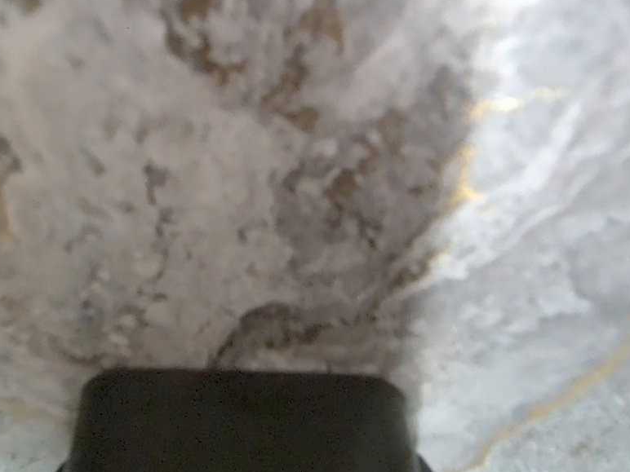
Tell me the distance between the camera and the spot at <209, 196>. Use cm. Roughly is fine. 6
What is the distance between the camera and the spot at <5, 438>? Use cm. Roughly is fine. 9
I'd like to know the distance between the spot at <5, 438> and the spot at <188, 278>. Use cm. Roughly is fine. 5
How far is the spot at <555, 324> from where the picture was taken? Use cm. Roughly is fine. 8
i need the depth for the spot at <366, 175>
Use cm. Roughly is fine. 6
